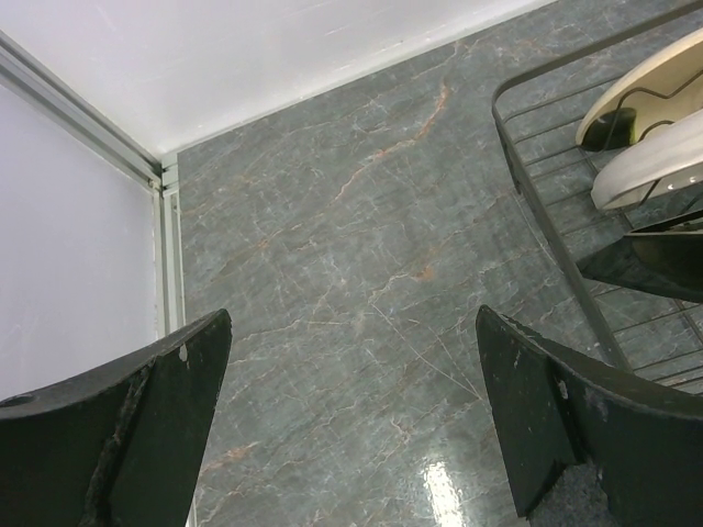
The horizontal offset in the image from the tool tip to the dish rack located at (648, 334) is twenty-three centimetres to the right.
Along the gripper's pointing direction, the dish rack located at (648, 334) lies ahead of the fingertips by nine centimetres.
